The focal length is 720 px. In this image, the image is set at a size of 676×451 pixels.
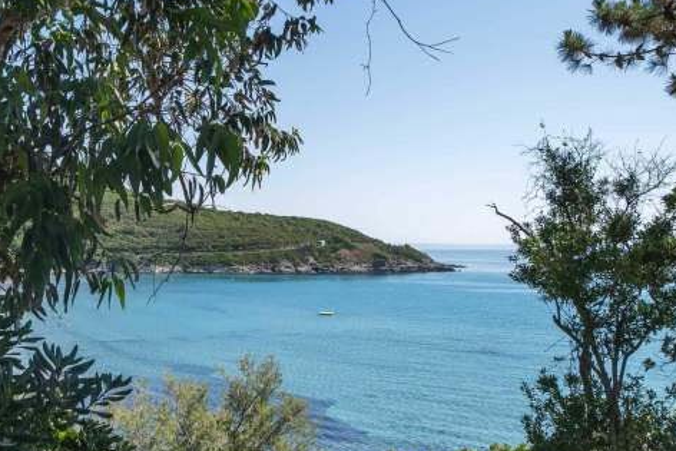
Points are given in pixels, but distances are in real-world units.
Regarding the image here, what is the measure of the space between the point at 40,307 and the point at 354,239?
37572 mm

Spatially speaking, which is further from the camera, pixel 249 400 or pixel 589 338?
pixel 249 400

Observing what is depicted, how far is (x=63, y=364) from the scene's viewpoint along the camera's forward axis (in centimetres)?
119

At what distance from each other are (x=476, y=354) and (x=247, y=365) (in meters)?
25.0

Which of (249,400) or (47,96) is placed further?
(249,400)

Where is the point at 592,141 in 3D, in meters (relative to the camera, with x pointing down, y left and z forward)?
(-0.73, -2.16, 6.63)

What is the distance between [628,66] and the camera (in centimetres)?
549

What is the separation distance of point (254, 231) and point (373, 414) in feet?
23.6

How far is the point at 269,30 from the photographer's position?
3.87m

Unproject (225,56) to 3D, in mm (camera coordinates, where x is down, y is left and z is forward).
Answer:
(-713, 483, 3012)

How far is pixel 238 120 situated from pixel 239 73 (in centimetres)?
64

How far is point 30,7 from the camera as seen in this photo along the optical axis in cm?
222

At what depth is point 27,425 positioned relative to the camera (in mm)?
1080

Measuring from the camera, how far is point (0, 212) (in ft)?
6.96

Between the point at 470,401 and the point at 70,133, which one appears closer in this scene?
the point at 70,133

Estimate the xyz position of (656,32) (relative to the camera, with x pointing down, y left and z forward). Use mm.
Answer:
(-1353, -2192, 5422)

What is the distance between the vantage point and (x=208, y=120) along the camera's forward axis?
207 centimetres

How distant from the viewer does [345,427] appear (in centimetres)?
2046

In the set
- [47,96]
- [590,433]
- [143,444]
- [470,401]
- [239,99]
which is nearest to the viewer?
[47,96]

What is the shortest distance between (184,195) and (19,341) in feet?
3.99

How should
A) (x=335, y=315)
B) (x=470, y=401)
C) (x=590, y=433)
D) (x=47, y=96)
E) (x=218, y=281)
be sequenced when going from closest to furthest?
1. (x=47, y=96)
2. (x=590, y=433)
3. (x=470, y=401)
4. (x=335, y=315)
5. (x=218, y=281)

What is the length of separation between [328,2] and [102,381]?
10.7ft

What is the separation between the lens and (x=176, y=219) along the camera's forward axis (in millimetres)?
13010
